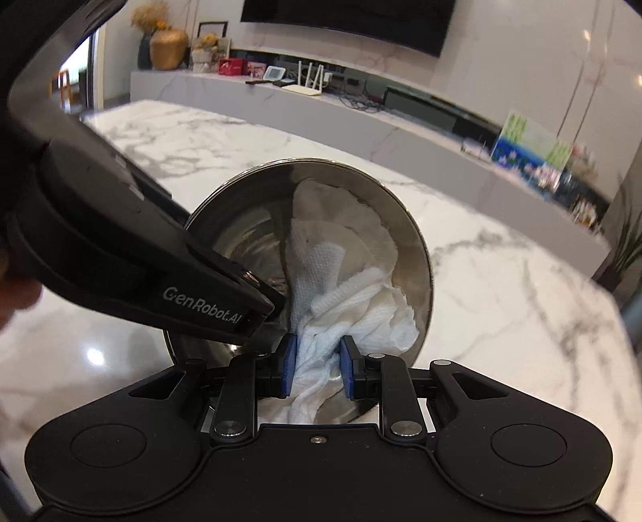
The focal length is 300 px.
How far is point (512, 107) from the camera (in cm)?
107.9
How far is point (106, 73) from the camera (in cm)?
163.7
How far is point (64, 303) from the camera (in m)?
0.165
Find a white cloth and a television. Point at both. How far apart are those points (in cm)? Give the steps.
White cloth: at (340, 249), depth ≈ 13.0 cm
Television: at (417, 24), depth ≈ 99.4 cm
Difference in the image plane ≈ 122.7 cm
Depth difference = 99.4 - 13.0 = 86.4 cm
Distance = √(difference in the image plane² + depth difference²) = √(122.7² + 86.4²) = 150.1 cm
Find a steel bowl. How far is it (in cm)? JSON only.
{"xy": [241, 221], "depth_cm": 12.2}
